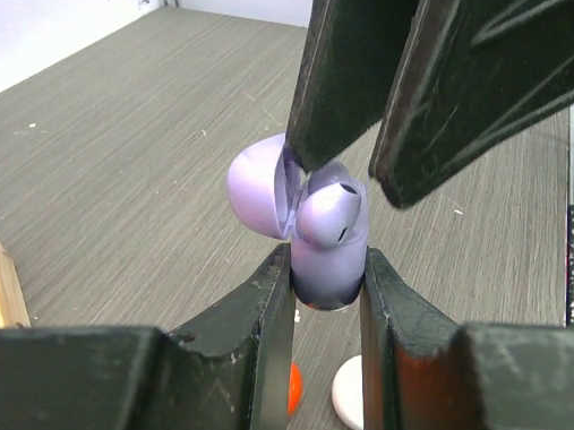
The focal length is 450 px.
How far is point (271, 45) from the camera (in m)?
0.688
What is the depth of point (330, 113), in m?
0.118
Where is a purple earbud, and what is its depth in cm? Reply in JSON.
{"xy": [322, 213], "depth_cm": 10.4}
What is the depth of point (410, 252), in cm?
37.9
